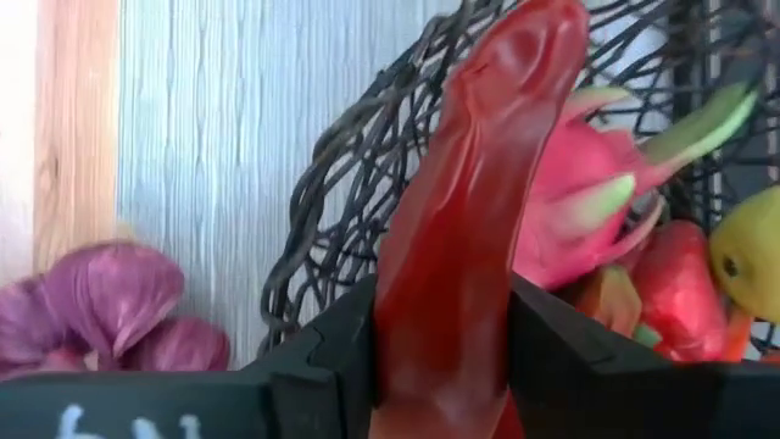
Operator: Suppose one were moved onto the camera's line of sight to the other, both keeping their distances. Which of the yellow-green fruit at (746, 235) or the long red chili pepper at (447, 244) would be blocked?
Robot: the yellow-green fruit
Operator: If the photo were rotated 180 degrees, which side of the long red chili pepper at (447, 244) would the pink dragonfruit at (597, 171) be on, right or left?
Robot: left
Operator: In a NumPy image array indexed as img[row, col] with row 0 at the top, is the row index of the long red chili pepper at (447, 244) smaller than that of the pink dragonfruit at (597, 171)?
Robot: no
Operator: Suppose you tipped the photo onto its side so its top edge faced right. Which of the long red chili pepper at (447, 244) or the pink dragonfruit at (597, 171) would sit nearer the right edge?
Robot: the pink dragonfruit
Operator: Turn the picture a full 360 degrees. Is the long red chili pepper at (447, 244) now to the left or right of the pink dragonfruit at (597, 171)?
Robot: left
